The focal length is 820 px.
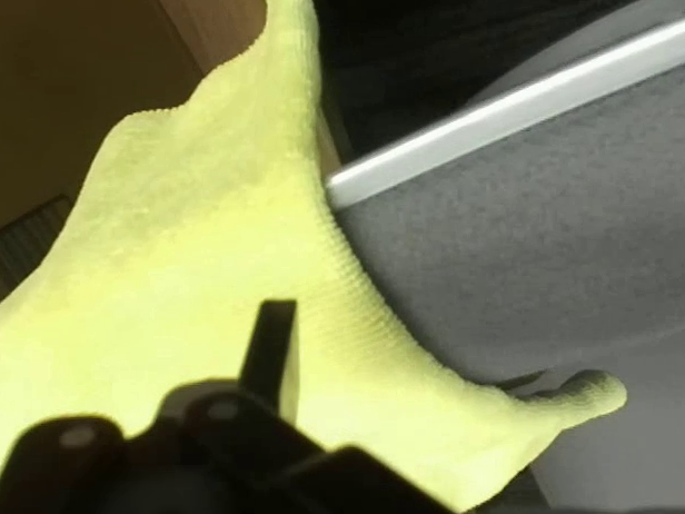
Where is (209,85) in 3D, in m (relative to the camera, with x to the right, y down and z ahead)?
(-0.046, -0.060, 0.283)

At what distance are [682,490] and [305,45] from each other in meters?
0.628

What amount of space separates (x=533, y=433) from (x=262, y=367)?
134mm

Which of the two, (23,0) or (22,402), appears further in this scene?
(23,0)

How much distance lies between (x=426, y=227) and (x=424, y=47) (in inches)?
43.95

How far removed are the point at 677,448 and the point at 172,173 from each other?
59.0 centimetres

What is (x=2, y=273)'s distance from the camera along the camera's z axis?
35.7 cm

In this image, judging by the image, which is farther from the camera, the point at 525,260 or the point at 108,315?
the point at 108,315

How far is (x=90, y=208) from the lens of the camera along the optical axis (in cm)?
25.3

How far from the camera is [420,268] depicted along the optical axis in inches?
7.08

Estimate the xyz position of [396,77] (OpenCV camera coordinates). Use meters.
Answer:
(0.086, -0.284, 1.273)

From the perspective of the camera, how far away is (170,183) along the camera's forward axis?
0.227 metres

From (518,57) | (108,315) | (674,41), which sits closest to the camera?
(674,41)

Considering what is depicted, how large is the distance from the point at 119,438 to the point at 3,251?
0.278 metres

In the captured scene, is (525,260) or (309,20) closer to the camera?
(525,260)

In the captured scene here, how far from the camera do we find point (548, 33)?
1.176 meters

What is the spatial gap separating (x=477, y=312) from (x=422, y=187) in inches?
1.29

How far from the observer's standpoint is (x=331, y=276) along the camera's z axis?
179 millimetres

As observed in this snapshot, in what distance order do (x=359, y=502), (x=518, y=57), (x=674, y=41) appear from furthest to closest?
(x=518, y=57) > (x=674, y=41) > (x=359, y=502)

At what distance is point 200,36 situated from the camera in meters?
0.547

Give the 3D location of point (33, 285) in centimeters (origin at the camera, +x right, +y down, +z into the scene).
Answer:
(-8.5, 0.8, 22.9)

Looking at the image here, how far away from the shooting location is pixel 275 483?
9.5 cm

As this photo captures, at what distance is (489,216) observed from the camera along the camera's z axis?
0.168 meters
